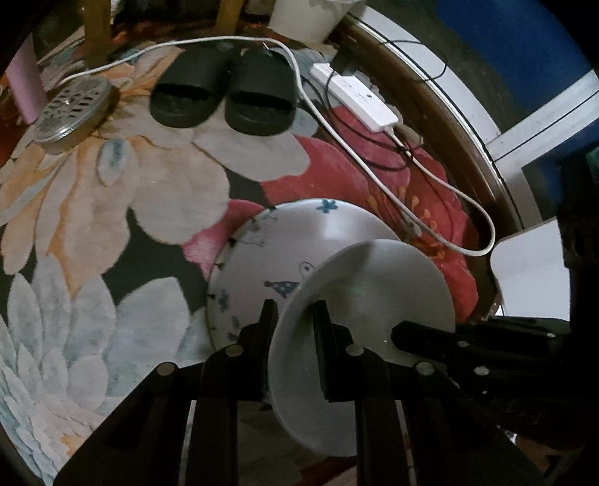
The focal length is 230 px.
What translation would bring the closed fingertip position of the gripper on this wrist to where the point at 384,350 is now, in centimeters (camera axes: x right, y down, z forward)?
(5.8, 3.4, 0.7)

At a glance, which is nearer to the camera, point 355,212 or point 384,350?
point 384,350

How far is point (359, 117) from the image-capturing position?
0.340m

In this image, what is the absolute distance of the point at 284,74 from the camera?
0.257 m

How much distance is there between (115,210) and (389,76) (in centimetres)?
60.5

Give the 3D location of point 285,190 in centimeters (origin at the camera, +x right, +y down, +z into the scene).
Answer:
(-1.4, -6.6, 25.4)

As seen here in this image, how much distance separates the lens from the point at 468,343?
0.297 feet

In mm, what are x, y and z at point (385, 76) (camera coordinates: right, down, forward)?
(214, -425, 418)

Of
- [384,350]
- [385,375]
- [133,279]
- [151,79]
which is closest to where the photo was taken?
[385,375]

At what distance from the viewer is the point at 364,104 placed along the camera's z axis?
13.05 inches

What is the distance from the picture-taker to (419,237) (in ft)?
1.035

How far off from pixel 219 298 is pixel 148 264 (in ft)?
0.287

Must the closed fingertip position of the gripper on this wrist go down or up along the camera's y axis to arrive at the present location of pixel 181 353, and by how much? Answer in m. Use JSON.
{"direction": "down", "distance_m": 0.058}

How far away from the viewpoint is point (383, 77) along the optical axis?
42.3cm

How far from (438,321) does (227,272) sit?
0.489ft

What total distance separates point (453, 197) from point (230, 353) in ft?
1.659

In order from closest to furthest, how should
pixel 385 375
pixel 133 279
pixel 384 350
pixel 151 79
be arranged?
1. pixel 385 375
2. pixel 384 350
3. pixel 133 279
4. pixel 151 79

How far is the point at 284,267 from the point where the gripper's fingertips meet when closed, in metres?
0.071

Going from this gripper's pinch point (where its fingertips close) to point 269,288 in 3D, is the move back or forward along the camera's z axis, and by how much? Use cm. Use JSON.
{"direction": "forward", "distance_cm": 5.8}

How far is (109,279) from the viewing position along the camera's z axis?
161 millimetres

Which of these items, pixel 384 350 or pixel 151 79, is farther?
pixel 151 79

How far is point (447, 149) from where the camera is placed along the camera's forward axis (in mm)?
401

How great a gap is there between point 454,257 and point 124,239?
1.561ft

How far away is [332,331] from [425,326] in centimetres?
6.5

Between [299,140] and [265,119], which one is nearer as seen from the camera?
[265,119]

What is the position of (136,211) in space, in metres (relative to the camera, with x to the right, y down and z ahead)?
(-0.162, -0.038, 0.187)

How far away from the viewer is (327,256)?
21.5cm
